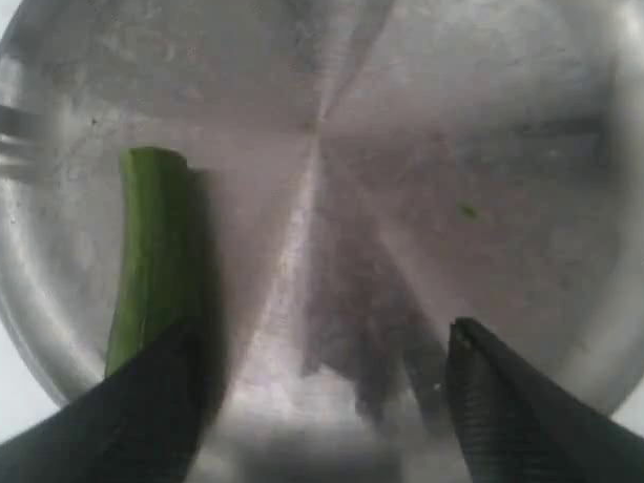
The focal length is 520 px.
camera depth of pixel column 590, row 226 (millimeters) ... 177
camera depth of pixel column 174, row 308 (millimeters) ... 180
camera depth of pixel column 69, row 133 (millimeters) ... 206
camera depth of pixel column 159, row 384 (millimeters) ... 91
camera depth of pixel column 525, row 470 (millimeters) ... 81
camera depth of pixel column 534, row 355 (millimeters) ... 174
